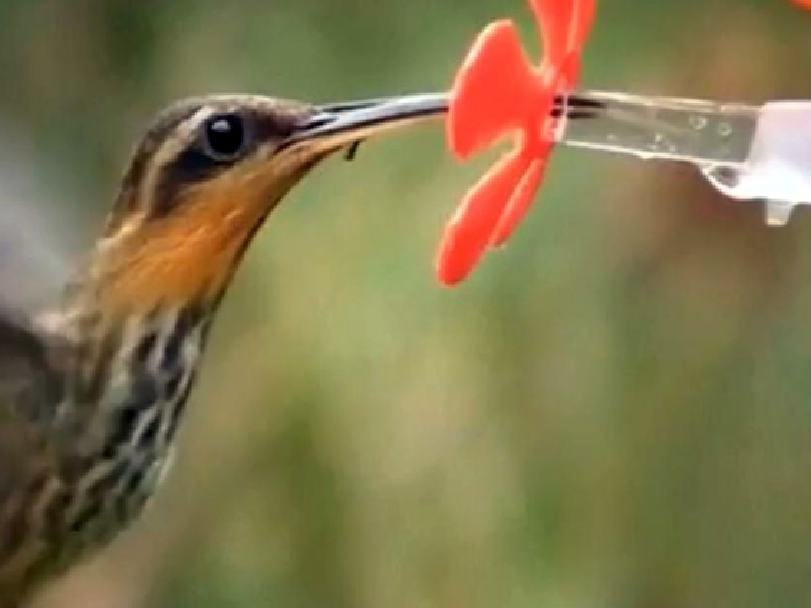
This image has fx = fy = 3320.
Operator: Before I go further, how long is the red flower petal @ <491, 91>? (Unit: millimetres)
Robot: At its longest, the red flower petal @ <491, 91> measures roughly 17 millimetres.
Operator: Depth to the red flower petal @ <491, 91>, please. (Unit: millimetres)
Robot: The estimated depth of the red flower petal @ <491, 91> from the camera is 393 millimetres.
